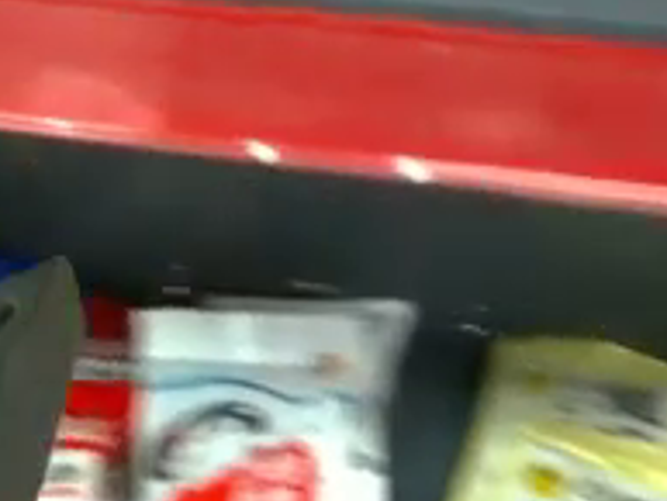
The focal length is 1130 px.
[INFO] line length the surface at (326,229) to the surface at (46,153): 199 mm.
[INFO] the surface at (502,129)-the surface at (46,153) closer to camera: The surface at (502,129).
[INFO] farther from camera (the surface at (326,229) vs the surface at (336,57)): The surface at (326,229).
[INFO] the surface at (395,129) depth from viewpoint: 284 mm.
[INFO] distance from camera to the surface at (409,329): 804 mm.
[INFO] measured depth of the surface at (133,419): 688 mm.
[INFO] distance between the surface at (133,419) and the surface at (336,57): 448 mm.
